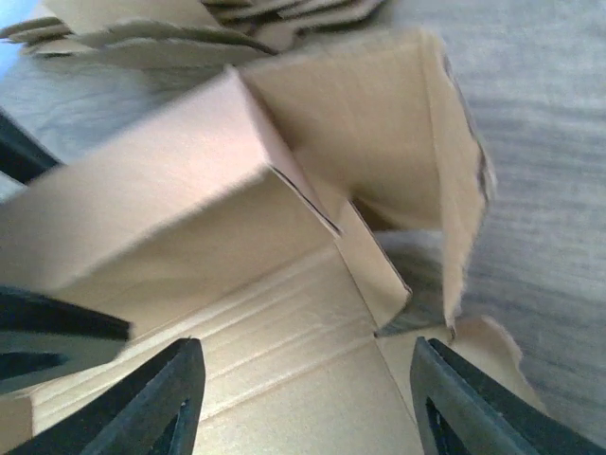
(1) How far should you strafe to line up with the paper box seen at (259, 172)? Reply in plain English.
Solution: Estimate: 0.010 m to the left.
